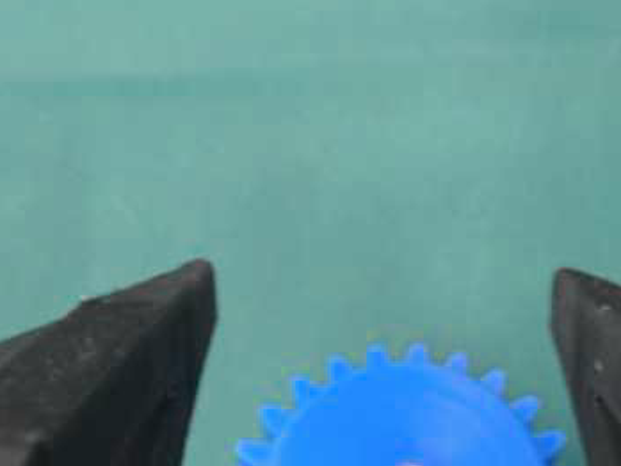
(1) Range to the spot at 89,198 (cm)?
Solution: Roughly 32 centimetres
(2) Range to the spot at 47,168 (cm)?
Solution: Roughly 33 centimetres
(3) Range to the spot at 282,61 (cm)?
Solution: Roughly 34 centimetres
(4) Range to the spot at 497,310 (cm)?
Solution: Roughly 30 centimetres
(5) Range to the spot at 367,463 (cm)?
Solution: Roughly 24 centimetres
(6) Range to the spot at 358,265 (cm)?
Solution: Roughly 31 centimetres
